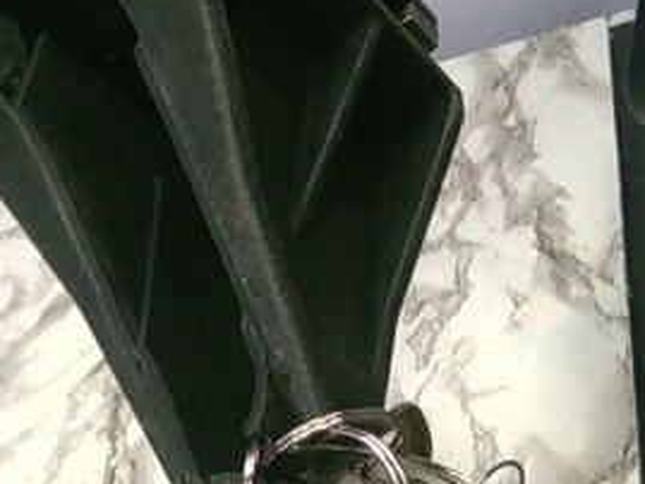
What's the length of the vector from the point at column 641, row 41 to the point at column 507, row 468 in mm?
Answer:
About 208mm
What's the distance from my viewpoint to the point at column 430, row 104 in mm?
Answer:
About 182mm
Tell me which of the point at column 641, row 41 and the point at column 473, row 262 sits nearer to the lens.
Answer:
The point at column 641, row 41
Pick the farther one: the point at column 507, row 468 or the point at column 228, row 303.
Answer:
The point at column 507, row 468
